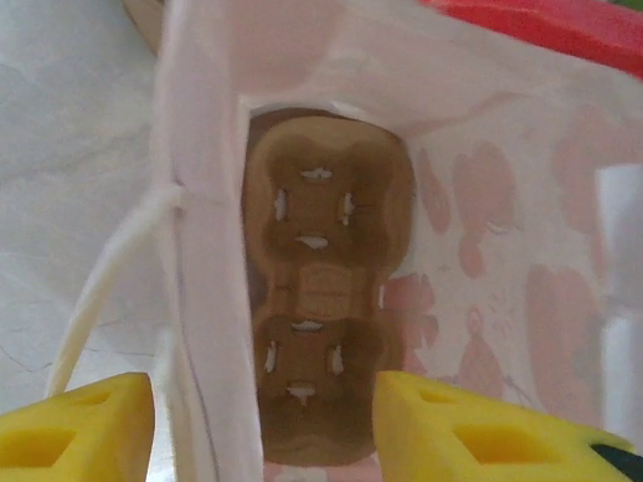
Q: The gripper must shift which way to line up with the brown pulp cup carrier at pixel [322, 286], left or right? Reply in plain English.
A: The lateral correction needed for the brown pulp cup carrier at pixel [322, 286] is to the right.
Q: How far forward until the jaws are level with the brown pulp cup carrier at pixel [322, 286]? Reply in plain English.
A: The along-axis distance from the fingertips to the brown pulp cup carrier at pixel [322, 286] works out to 180 mm.
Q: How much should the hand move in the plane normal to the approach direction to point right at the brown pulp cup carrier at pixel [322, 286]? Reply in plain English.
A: In the gripper frame, pointing the fingers straight at the brown pulp cup carrier at pixel [322, 286] calls for a shift of 38 mm right and 98 mm down.
